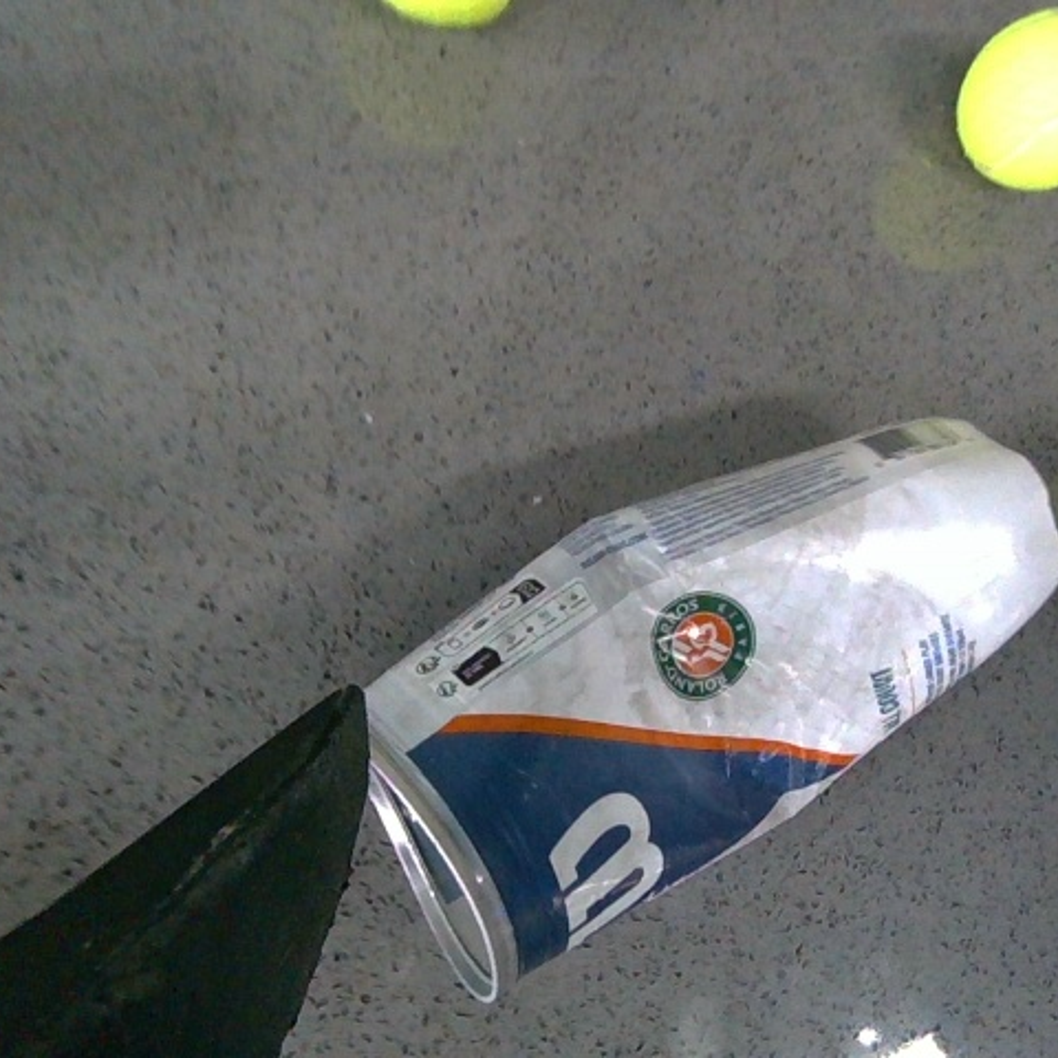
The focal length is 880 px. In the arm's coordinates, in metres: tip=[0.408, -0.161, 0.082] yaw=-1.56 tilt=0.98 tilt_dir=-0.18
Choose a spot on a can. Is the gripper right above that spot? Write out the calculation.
Can: pixel (708, 706)
Going straight down, the gripper lands at: (555, 822)
Error right in the image ≈ 0.034 m
Error up in the image ≈ 0.029 m
Image right, in the arm's axes = (cos(yaw), sin(yaw)) = (cos(-1.56), sin(-1.56)) = (0.011, -1.000)
Image up, in the arm's axes = (-sin(yaw), cos(yaw)) = (1.000, 0.011)
Move = error right × image right + error up × image up = 0.034 × (0.011, -1.000) + 0.029 × (1.000, 0.011) = (0.029, -0.034) m
Target = tip + move = (0.408, -0.161) + (0.029, -0.034) = (0.437, -0.195) m
Distance to move = √(0.029² + (-0.034)²) = 0.045 m
Lined up (within 0.02 m)? 0.045 ≥ 0.02, so no
